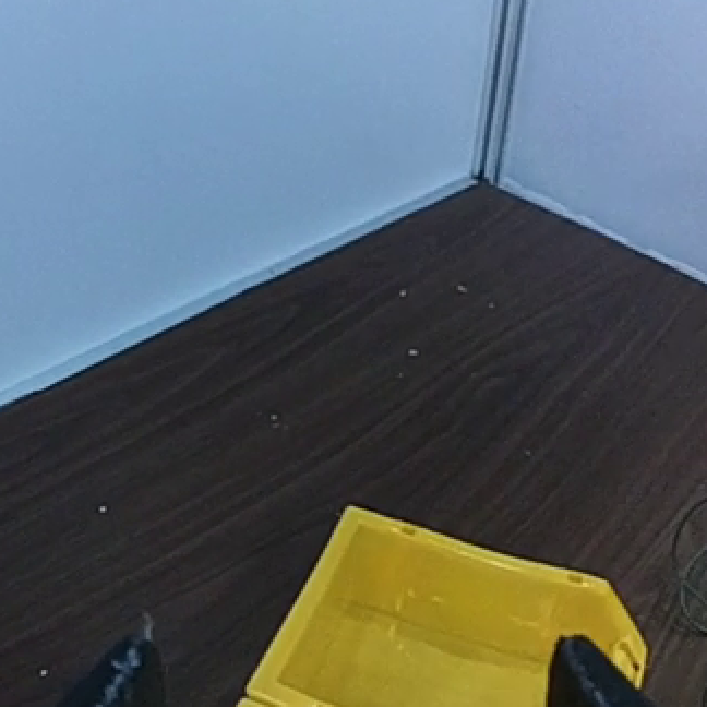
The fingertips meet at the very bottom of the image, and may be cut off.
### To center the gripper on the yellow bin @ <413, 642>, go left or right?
Going by the photo, right.

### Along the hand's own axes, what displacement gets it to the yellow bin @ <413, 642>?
Move the gripper 0.033 m to the right, 0.250 m down and 0.206 m forward.

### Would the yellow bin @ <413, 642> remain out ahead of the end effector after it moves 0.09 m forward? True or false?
true

